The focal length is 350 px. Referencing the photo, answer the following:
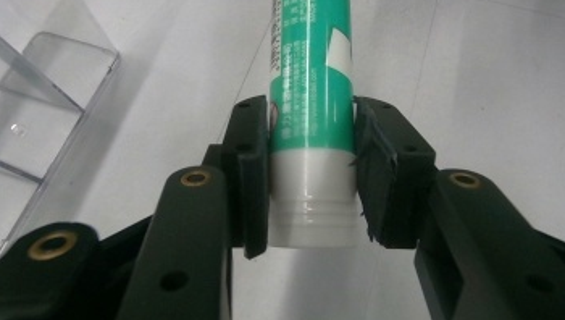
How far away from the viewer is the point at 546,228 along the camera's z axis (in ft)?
0.523

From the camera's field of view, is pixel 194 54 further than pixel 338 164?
Yes

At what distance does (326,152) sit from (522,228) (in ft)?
0.138

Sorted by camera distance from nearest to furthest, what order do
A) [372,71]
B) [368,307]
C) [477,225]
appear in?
[477,225] < [368,307] < [372,71]

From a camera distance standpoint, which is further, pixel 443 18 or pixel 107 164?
pixel 443 18

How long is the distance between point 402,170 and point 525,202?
0.419 feet

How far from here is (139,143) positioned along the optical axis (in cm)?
18.2

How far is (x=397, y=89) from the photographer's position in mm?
189

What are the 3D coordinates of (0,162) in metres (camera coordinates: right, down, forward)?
(-0.142, 0.001, 0.178)

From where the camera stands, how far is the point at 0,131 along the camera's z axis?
7.24 inches

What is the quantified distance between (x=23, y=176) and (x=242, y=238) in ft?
0.498

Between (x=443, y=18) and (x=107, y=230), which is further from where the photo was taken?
(x=443, y=18)

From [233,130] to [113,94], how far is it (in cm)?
13.6

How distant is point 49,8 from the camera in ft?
0.507

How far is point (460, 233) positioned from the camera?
0.209 ft

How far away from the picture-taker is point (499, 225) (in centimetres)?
6.3

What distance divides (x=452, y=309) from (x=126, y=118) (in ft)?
0.572

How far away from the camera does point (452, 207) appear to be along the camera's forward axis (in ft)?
0.223

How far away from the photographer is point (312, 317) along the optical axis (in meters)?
0.149

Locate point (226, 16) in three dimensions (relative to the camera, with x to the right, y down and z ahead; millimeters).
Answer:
(-33, -86, 211)

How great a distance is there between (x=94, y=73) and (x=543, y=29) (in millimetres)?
259

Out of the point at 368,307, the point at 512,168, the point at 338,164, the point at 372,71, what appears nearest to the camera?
the point at 338,164

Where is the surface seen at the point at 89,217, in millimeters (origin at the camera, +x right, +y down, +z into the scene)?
(-92, 27, 168)
